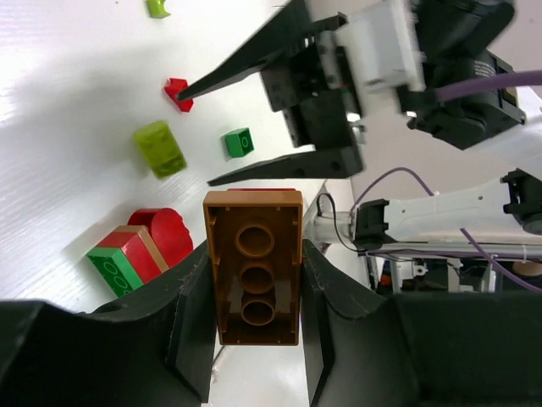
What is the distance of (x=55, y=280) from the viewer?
24.0 centimetres

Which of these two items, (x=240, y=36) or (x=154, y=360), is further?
(x=240, y=36)

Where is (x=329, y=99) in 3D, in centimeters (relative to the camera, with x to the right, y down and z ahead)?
(3.8, -7.2, 22.8)

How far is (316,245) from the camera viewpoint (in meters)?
0.674

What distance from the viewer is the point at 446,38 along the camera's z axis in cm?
22.9

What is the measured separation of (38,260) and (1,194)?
1.98 inches

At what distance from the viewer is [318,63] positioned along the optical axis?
247mm

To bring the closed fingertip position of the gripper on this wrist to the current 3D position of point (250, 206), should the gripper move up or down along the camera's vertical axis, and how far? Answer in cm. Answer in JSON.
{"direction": "up", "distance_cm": 1.8}

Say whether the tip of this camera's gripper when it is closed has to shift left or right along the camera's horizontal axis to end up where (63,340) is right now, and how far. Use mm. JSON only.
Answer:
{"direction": "left", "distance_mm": 19}

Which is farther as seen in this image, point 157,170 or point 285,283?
point 157,170

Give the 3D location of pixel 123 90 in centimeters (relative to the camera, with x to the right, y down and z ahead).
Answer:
(-13.6, -10.2, 29.7)

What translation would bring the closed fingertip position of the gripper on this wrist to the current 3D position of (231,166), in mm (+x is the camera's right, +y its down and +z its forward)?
(-50, -68, 295)

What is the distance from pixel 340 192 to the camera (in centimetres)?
86.6

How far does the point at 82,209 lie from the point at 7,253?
5.8 cm

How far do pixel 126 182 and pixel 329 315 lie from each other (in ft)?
0.900

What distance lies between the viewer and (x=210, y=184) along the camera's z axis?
11.13 inches

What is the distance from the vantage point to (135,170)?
30.7 cm

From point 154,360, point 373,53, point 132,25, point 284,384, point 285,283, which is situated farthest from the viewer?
point 284,384

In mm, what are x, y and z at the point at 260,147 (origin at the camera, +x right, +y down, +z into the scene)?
(-21, -88, 518)

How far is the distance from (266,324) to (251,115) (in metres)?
0.414

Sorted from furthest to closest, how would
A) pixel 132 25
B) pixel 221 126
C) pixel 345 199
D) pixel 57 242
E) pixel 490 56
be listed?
1. pixel 345 199
2. pixel 221 126
3. pixel 132 25
4. pixel 490 56
5. pixel 57 242

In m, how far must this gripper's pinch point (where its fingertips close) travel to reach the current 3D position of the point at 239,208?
0.041

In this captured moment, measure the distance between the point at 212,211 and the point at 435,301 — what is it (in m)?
0.087

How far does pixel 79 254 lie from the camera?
256mm

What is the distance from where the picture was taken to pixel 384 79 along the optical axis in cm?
18.5

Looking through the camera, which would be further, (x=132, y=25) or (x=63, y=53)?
(x=132, y=25)

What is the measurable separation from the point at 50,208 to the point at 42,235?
0.066 feet
